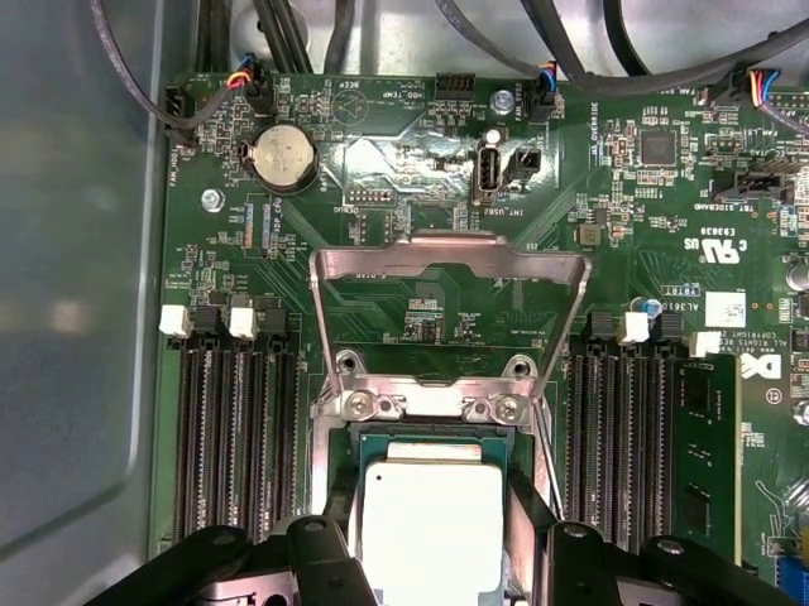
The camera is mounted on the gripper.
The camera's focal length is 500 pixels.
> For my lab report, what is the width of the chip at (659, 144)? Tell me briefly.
I'd put it at 1.1 centimetres.
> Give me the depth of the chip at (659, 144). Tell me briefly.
The chip at (659, 144) sits about 16.4 centimetres away.
